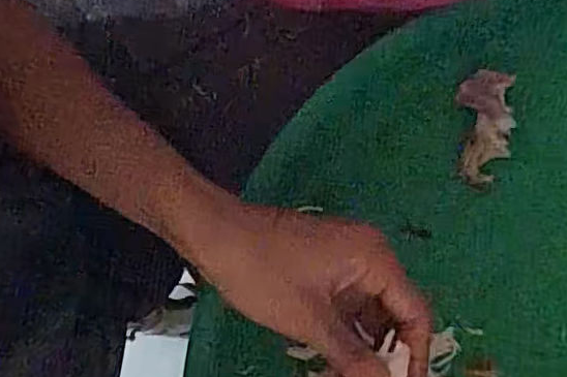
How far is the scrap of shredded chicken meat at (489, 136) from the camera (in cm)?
41.6
